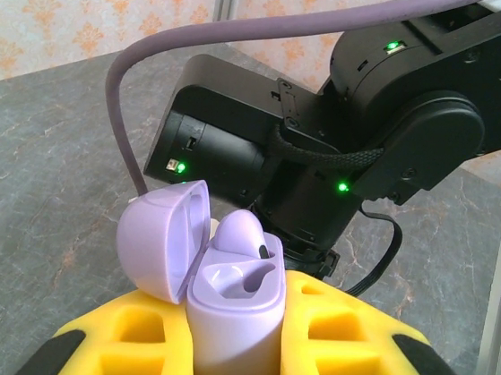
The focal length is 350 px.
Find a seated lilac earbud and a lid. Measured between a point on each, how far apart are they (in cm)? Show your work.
Seated lilac earbud: at (239, 234), depth ~ 8.7 cm
Lid: at (163, 228), depth ~ 6.7 cm
Difference across the image ~ 1.6 cm
Depth difference = 8.7 - 6.7 = 2.0 cm
Total distance = sqrt(difference across the image**2 + depth difference**2) = sqrt(1.6**2 + 2.0**2) = 2.6 cm
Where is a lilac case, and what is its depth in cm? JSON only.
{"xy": [233, 291], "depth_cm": 7.8}
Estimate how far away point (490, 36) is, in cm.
12.5
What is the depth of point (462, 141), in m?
0.14
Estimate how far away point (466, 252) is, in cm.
45.4
